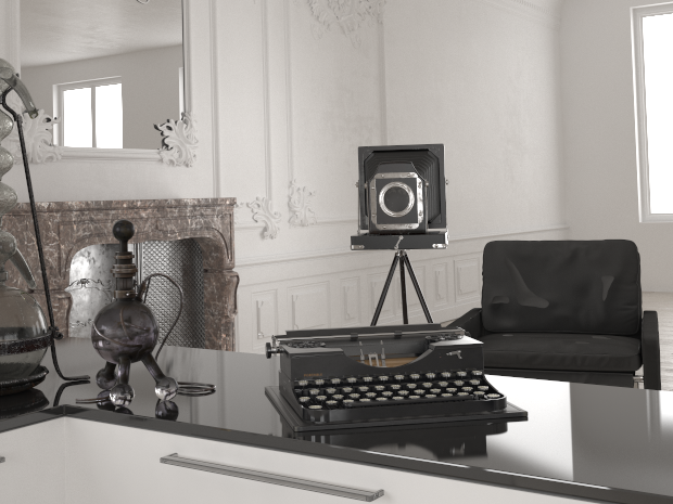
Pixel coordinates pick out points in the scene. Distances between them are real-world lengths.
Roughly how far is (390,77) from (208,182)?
2700 mm

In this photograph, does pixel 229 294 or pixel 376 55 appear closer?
pixel 229 294

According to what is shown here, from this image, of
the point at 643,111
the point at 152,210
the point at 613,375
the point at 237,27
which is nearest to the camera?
the point at 613,375

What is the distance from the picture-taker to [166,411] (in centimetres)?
158

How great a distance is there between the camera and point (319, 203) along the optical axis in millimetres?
7571

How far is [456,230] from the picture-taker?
9.63 meters

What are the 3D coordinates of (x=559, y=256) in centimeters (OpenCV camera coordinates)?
(119, 2, 521)

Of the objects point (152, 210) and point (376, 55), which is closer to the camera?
point (152, 210)

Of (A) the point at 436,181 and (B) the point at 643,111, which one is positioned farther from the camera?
(B) the point at 643,111

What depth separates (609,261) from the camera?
16.8 feet

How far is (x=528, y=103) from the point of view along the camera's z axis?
36.9ft

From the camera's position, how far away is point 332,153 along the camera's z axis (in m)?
7.72

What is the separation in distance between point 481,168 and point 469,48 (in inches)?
49.9

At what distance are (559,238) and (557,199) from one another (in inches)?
19.0

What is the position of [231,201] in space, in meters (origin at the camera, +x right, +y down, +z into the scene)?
(-0.65, -0.31, 5.89)

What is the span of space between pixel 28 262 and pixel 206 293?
1.39m

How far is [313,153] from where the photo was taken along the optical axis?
7.48 meters

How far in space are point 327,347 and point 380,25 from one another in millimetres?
7012

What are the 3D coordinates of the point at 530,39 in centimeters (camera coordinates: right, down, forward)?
(230, -252, 1132)

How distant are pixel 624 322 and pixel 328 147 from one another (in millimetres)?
3279

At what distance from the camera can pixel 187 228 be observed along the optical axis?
219 inches

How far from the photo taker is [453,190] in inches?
377

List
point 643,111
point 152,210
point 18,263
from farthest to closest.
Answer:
point 643,111
point 152,210
point 18,263
